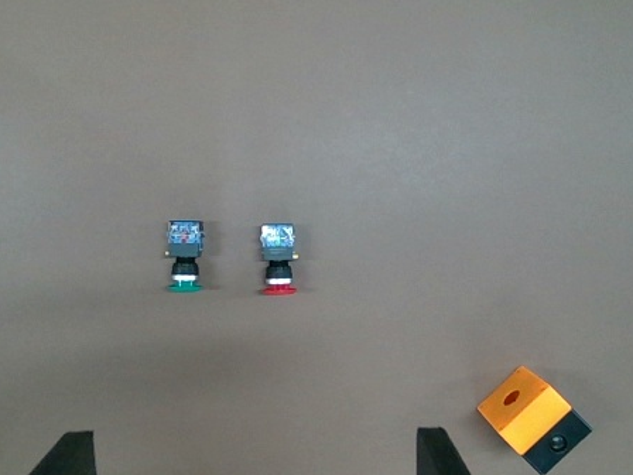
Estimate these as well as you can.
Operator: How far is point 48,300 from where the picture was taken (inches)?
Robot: 24.5 in
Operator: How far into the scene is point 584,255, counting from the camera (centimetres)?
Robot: 62.9 cm
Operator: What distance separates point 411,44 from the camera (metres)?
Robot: 0.615 m
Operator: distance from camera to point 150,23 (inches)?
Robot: 24.0 in
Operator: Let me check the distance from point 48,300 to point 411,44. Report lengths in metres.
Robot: 0.508 m
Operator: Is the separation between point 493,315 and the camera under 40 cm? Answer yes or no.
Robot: no
